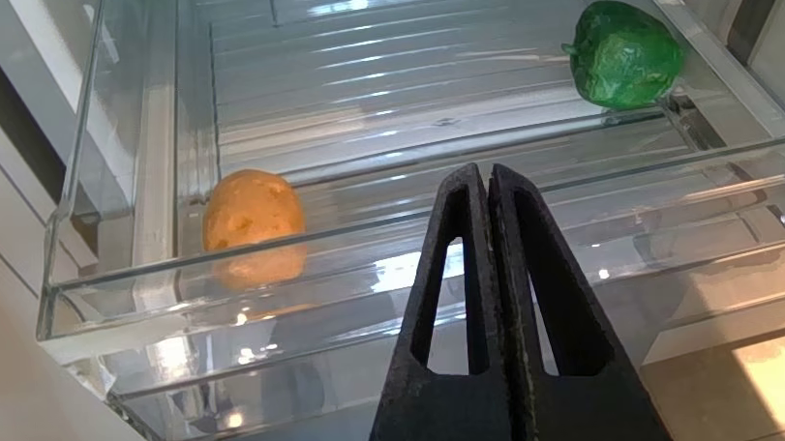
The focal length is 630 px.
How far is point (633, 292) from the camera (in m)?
0.357
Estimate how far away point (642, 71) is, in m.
0.470
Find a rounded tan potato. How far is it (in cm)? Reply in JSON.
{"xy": [252, 216], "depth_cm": 36.2}
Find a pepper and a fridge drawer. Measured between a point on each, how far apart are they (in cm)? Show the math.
Pepper: pixel (626, 54), depth ≈ 46.1 cm
Fridge drawer: pixel (355, 95), depth ≈ 53.1 cm
Gap across the image ≈ 20.9 cm
Depth gap = 53.1 − 46.1 = 7.0 cm
Straight-line distance = √(gap across the image² + depth gap²) = √(20.9² + 7.0²) = 22.0 cm
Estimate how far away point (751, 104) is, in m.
0.446
